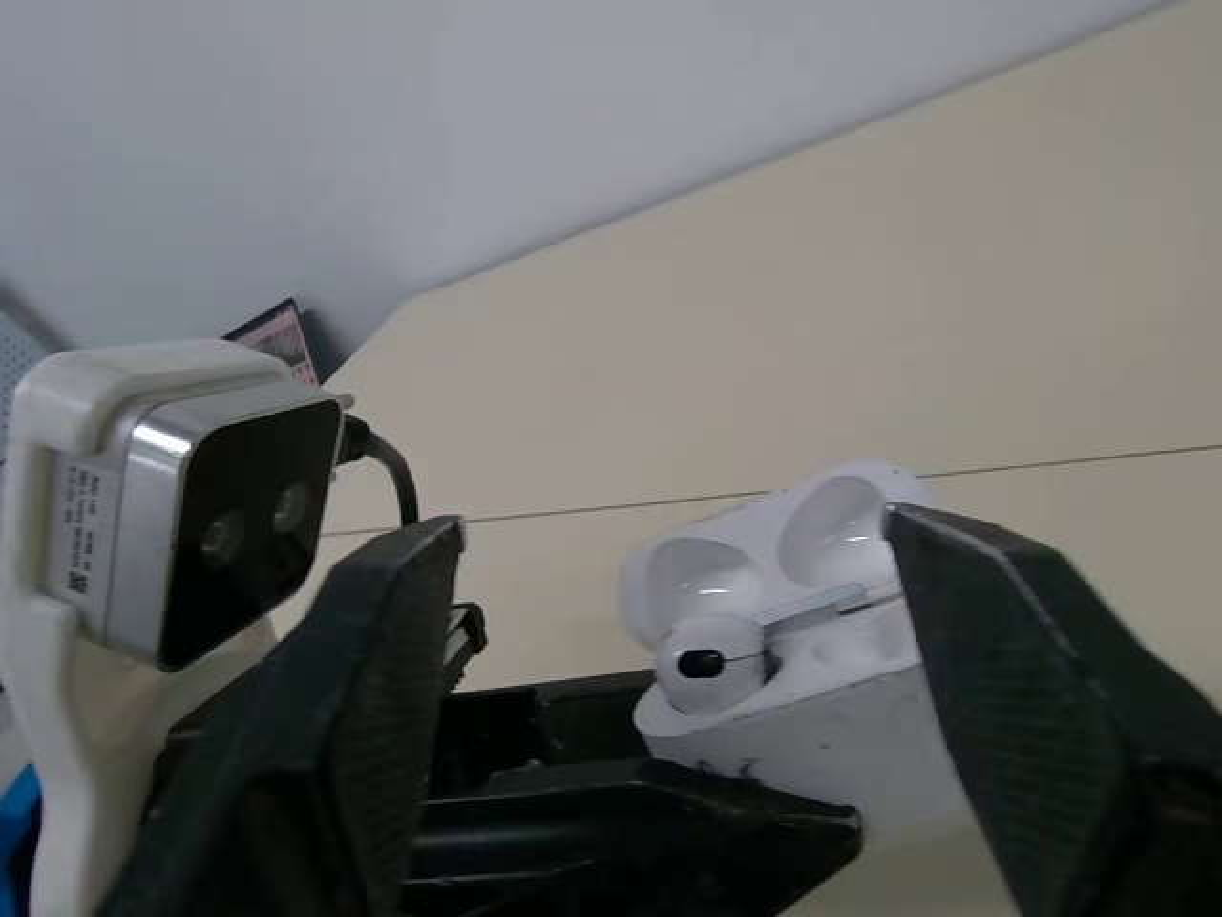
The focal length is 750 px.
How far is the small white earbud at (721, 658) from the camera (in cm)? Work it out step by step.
True size ~ 1.7 cm
Edges: (657, 678), (765, 646)
Size in pixels = sqrt((765 - 657)**2 + (678 - 646)**2) = 113 px
Depth = focal length * true size / size in pixels = 750 * 1.7 / 113 = 11.3 cm
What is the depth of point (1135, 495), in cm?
21.6
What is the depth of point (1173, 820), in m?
0.060
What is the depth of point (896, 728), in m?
0.097
